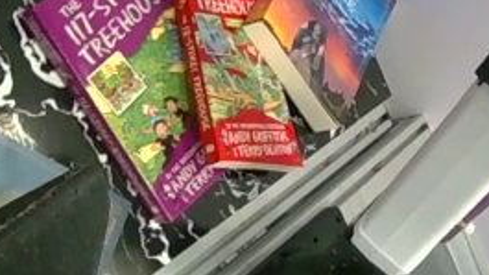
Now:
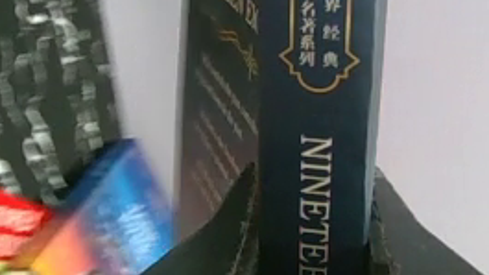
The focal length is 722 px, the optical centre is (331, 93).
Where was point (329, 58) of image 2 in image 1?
moved
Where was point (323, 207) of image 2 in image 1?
moved
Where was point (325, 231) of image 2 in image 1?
moved
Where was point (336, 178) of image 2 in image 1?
moved
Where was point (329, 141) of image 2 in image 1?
moved
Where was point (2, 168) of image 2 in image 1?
out of view
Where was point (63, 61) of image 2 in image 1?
out of view
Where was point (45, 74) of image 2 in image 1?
out of view
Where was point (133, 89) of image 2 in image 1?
out of view
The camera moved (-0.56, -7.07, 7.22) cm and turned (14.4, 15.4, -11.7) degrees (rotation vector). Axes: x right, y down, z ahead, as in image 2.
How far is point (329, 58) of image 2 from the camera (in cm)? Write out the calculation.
In image 1: it moved, so can't triangulate
Depth ≈ 9.3 cm
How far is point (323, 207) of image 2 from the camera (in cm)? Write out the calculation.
In image 1: it moved, so can't triangulate
Depth ≈ 10.0 cm
